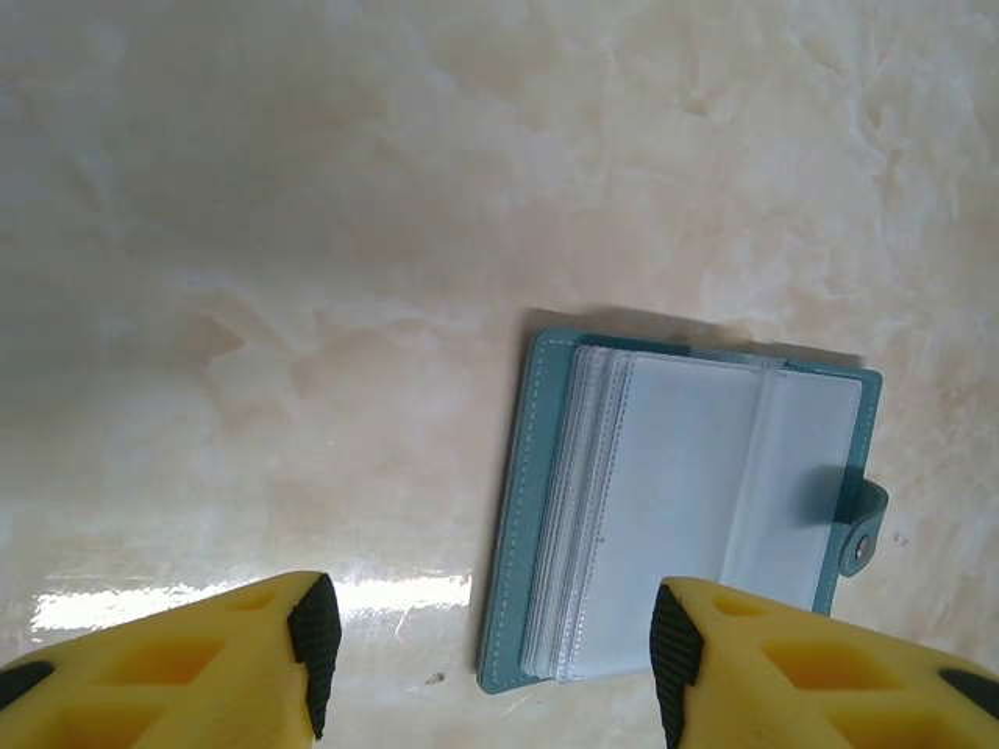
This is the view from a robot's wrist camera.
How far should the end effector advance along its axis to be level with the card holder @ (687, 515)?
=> about 0.079 metres
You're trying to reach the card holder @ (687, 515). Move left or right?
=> right
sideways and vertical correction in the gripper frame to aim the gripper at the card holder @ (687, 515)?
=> right by 0.058 metres / down by 0.046 metres
